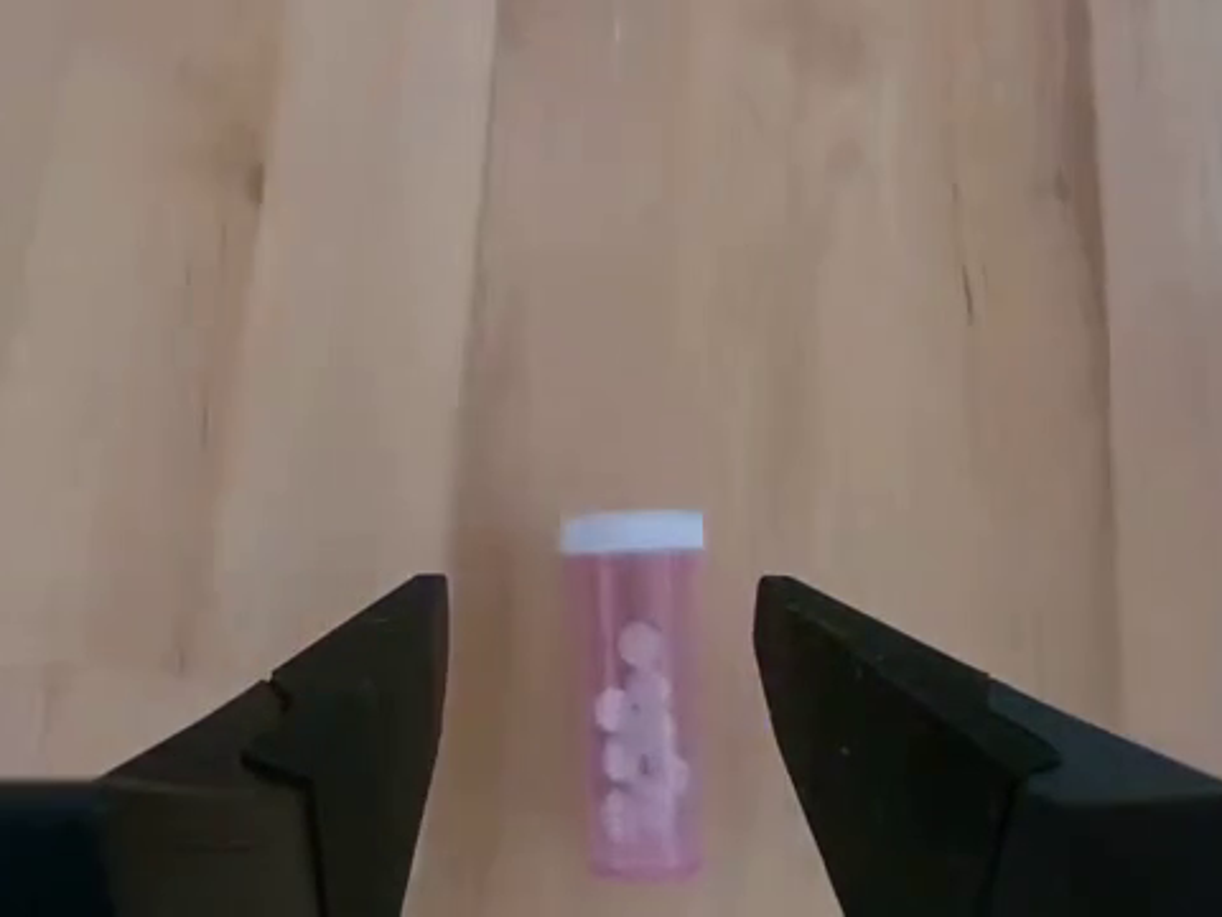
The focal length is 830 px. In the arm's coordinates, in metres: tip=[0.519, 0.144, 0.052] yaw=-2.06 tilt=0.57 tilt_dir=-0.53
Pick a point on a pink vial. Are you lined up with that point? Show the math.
Pink vial: at (635, 689)
Spot straight below the gripper: (586, 615)
Error right in the image ≈ 0.009 m
Error up in the image ≈ -0.015 m
Image right, in the arm's axes = (cos(yaw), sin(yaw)) = (cos(-2.06), sin(-2.06)) = (-0.470, -0.883)
Image up, in the arm's axes = (-sin(yaw), cos(yaw)) = (0.883, -0.470)
Move = error right · image right + error up · image up = 0.009 · (-0.470, -0.883) + (-0.015) · (0.883, -0.470) = (-0.017, -0.001) m
Target = tip + move = (0.519, 0.144) + (-0.017, -0.001) = (0.502, 0.143) m
Length of the move = √((-0.017)² + (-0.001)²) = 0.017 m
Lined up (within 0.02 m)? 0.017 < 0.02, so yes
